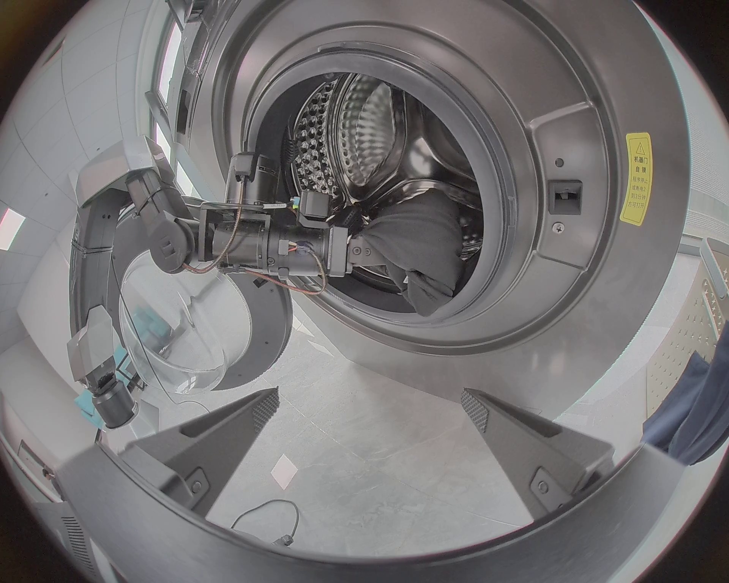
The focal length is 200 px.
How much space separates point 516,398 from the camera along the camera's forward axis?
254 millimetres

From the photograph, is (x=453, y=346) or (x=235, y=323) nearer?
(x=453, y=346)

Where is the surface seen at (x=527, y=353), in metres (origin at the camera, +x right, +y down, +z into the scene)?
(0.181, 0.070, 0.176)

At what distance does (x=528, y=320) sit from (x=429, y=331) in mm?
129

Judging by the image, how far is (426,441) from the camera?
0.38 m

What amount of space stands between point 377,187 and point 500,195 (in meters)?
0.42

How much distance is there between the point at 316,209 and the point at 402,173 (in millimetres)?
297

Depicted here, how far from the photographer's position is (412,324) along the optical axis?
0.27 m

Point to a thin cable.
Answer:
[297,516]

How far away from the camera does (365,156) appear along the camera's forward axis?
16.75 inches

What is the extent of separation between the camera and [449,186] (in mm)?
361

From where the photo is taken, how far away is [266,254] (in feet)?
0.59

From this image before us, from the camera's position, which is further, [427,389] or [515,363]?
[427,389]

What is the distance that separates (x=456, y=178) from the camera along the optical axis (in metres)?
0.34

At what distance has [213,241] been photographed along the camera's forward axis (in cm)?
16.0

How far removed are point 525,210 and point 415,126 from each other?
330 millimetres

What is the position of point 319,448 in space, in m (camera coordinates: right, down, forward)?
(-0.129, 0.450, 0.460)

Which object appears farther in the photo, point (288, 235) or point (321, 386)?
point (321, 386)
